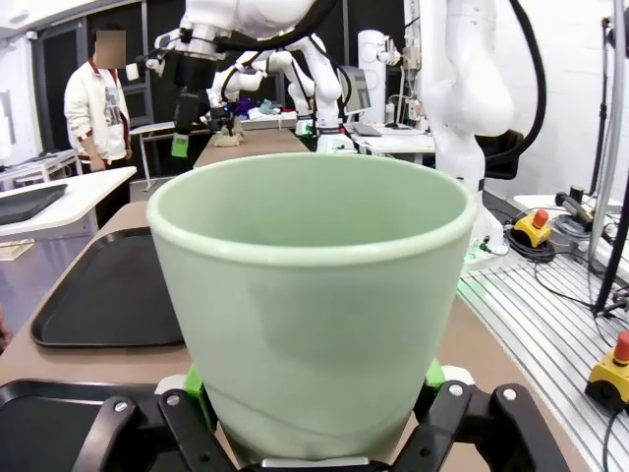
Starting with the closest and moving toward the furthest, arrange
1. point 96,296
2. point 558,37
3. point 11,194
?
1. point 96,296
2. point 11,194
3. point 558,37

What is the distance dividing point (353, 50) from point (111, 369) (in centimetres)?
477.0

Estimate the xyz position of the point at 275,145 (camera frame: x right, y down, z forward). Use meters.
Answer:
(-0.231, -0.577, 2.073)

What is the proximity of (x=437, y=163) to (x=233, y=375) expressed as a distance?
2.500 feet

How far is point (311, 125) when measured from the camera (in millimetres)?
2388

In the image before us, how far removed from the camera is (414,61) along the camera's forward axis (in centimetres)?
407.1

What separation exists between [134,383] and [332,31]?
4751mm

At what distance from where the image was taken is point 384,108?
3.464 meters

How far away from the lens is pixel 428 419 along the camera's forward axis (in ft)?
0.273

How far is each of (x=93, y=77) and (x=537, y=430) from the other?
2.243 m

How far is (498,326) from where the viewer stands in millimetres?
574

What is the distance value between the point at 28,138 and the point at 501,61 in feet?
18.265

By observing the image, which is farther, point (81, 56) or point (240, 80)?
point (81, 56)

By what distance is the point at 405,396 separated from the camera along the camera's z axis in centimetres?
8.4

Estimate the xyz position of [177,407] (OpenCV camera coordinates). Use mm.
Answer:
(-39, 47, 89)

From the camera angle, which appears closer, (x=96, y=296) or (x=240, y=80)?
(x=96, y=296)

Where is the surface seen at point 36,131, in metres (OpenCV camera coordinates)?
(-3.697, -1.468, 3.551)

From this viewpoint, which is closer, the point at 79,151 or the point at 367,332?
the point at 367,332

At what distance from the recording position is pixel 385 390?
7.7 centimetres

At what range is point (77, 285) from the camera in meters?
0.460

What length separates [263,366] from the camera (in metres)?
0.069

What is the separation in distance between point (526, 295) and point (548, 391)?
276 millimetres

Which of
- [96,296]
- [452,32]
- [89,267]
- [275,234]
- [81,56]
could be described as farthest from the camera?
[81,56]
